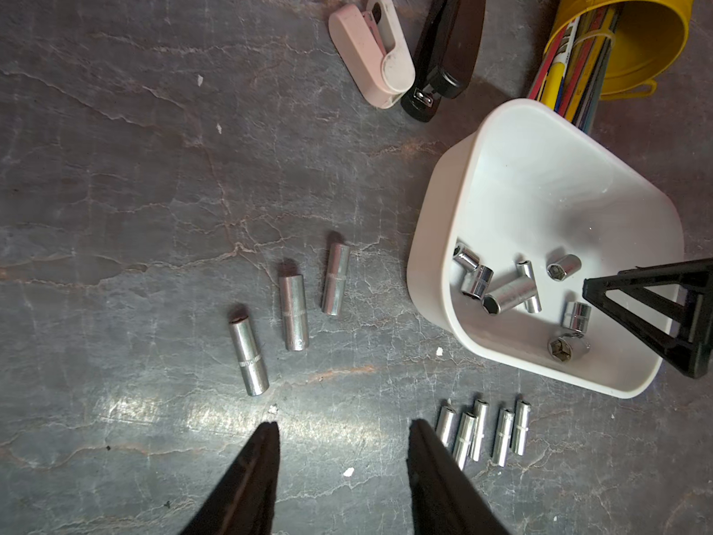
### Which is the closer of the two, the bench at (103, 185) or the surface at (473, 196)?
bench at (103, 185)

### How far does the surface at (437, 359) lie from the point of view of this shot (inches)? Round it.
10

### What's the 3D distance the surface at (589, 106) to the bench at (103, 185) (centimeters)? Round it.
38

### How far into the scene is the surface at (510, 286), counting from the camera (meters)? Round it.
0.27

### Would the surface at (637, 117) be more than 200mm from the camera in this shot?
Yes.

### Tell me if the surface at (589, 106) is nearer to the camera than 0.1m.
No.

